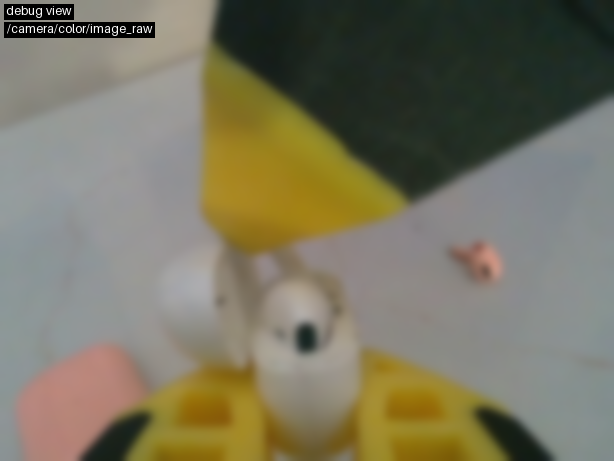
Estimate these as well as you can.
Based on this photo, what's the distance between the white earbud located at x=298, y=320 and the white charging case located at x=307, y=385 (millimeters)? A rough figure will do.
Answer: 10 millimeters
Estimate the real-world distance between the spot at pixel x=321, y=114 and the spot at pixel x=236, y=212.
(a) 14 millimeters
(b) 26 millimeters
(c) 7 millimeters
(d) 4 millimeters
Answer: b
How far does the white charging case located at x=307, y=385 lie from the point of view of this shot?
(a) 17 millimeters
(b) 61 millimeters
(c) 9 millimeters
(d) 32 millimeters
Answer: b
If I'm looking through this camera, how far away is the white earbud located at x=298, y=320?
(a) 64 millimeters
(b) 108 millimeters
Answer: a
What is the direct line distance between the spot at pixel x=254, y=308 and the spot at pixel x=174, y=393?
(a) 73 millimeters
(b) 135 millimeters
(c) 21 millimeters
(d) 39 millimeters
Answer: c
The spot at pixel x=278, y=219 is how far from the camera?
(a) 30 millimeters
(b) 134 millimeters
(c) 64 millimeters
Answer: c
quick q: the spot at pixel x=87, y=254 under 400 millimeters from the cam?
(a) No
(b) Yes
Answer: b
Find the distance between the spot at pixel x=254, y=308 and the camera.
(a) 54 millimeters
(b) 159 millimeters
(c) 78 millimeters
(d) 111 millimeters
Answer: c
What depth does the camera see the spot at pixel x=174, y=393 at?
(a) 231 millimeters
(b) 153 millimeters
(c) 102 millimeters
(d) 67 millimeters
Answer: d
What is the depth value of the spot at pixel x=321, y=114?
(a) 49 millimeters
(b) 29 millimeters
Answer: a
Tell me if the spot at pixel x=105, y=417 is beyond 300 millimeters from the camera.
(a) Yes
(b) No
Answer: b
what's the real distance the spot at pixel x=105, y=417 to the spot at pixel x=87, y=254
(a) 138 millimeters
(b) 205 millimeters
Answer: a
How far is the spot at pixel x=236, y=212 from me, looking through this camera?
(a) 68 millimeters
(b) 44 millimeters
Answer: a
